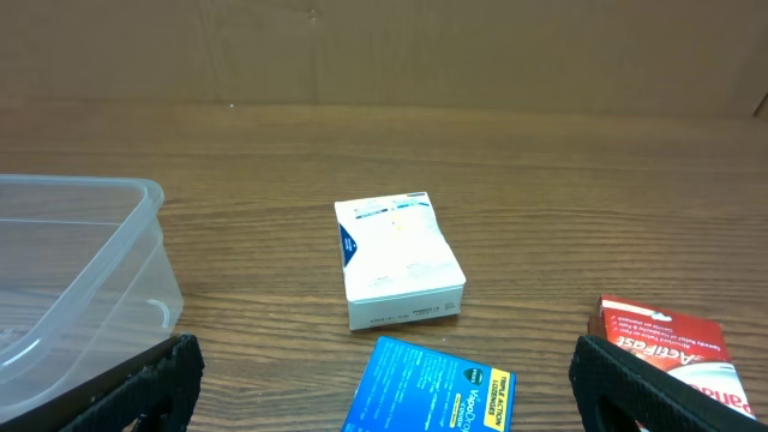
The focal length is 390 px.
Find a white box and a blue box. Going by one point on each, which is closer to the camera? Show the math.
White box: pixel (403, 276), depth ≈ 26.1 cm
Blue box: pixel (430, 391), depth ≈ 20.8 cm
Depths: 20.8 < 26.1
Answer: blue box
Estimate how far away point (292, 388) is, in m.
0.237
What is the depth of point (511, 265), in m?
0.325
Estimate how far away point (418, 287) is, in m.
0.254
